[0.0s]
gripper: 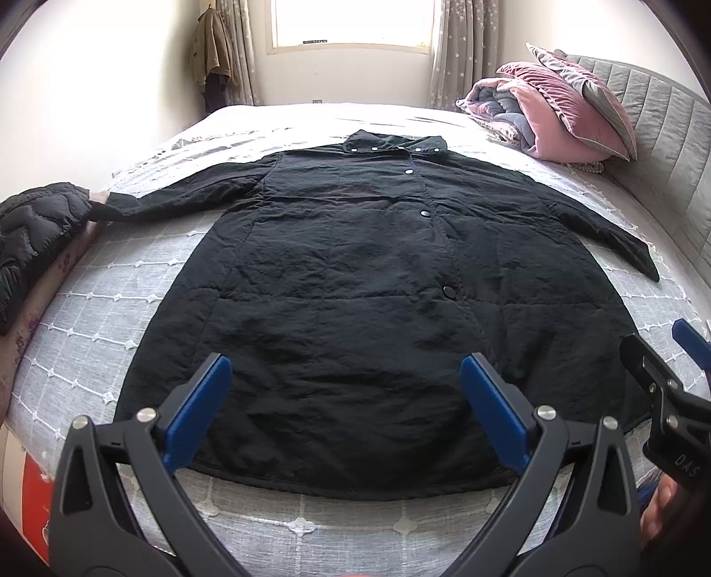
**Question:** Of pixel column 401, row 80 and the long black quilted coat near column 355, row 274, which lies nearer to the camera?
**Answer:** long black quilted coat near column 355, row 274

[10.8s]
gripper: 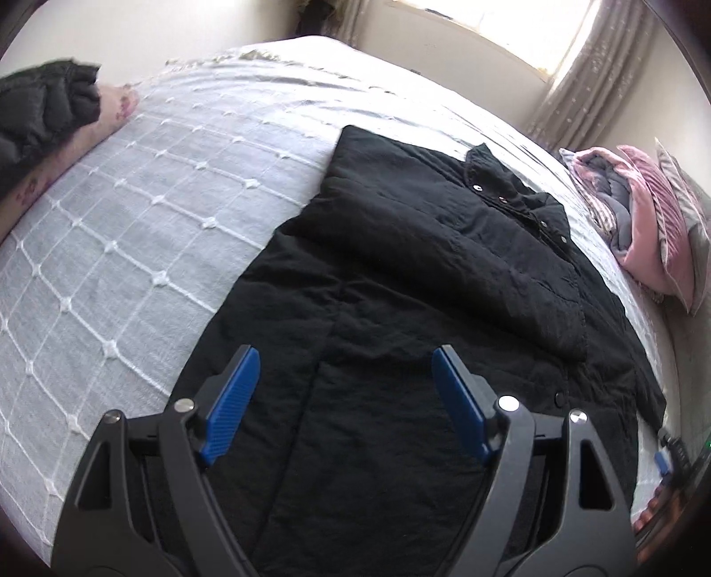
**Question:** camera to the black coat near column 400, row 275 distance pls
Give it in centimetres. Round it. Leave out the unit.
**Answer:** 20

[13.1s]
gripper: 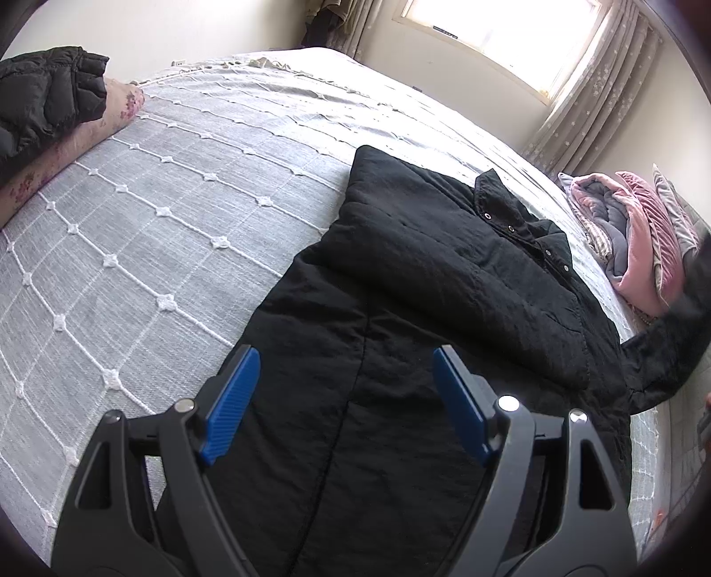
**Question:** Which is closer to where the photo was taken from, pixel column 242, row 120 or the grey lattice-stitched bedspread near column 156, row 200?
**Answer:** grey lattice-stitched bedspread near column 156, row 200

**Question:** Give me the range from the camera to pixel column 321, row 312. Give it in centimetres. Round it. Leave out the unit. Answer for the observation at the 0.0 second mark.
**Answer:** 25

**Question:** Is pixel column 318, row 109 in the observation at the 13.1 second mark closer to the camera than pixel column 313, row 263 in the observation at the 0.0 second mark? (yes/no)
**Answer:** no

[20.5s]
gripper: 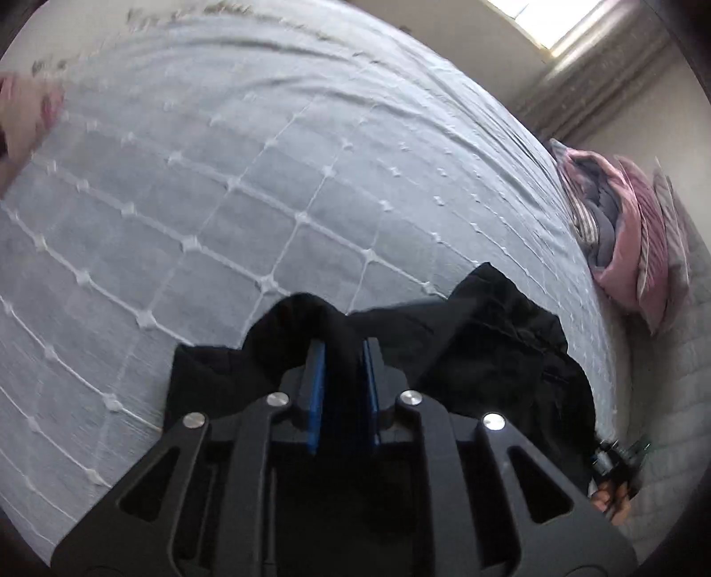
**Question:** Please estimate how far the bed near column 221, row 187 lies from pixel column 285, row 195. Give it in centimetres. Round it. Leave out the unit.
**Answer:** 6

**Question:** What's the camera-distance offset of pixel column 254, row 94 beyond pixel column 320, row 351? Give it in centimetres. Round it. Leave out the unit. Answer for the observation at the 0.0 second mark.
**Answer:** 170

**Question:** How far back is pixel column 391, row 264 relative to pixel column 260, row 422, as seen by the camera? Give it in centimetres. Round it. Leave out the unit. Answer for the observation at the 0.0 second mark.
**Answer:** 13

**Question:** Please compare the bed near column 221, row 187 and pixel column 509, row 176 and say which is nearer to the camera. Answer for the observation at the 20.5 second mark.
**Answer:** bed near column 221, row 187

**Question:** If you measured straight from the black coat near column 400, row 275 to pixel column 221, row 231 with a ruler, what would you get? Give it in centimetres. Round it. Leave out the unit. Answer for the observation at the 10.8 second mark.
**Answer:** 15

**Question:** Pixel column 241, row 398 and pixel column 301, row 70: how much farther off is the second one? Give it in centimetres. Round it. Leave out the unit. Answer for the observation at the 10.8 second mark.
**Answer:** 45

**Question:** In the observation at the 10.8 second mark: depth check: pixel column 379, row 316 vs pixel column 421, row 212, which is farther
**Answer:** pixel column 421, row 212

